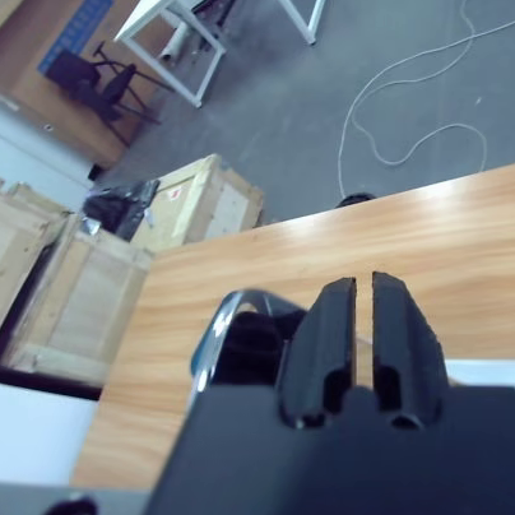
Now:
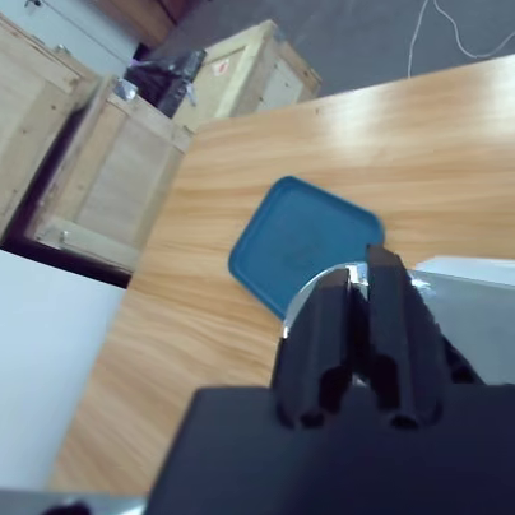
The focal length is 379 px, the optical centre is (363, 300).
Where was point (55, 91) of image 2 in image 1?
[27, 236]
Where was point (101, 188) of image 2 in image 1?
[70, 312]
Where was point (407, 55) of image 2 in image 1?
[336, 166]
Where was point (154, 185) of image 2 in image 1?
[120, 302]
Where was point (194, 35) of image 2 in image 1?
[146, 155]
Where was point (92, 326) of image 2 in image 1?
[71, 442]
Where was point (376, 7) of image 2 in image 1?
[306, 129]
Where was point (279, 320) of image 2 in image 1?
hidden
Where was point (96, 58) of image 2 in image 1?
[55, 188]
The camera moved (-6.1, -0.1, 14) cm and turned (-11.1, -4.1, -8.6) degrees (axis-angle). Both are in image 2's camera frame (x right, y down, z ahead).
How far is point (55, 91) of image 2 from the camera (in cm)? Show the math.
Same point in image 1: (27, 236)
Lens distortion: too large to triangulate
Depth by eye ≈ 117.5 cm
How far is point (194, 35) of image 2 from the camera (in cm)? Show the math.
Same point in image 1: (146, 155)
Lens distortion: small
Without the rotation = (146, 155) rotated by (11.1, 4.1, 8.6) degrees = (191, 38)
Shift in x = 191 - 194 = -3 px, too small to triangulate
Depth by eye ≈ 271.9 cm
